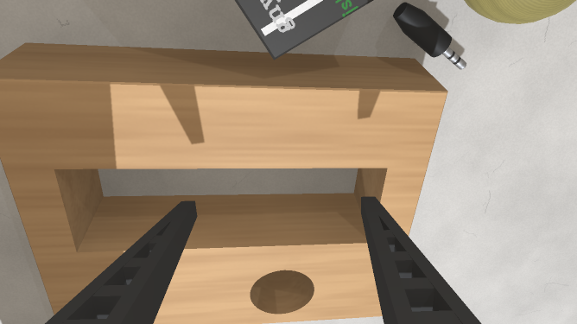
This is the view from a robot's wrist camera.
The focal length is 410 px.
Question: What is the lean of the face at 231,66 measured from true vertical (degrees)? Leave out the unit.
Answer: 0

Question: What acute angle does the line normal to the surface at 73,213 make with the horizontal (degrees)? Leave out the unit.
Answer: 0

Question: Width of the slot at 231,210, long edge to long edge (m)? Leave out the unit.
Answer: 0.036

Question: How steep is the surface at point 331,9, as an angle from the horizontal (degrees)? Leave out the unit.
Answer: 0

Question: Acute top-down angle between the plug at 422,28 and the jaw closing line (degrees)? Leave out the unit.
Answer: 40

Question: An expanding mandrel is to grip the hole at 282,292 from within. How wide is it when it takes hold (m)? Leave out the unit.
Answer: 0.027

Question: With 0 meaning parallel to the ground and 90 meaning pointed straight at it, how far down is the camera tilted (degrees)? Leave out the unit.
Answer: 56

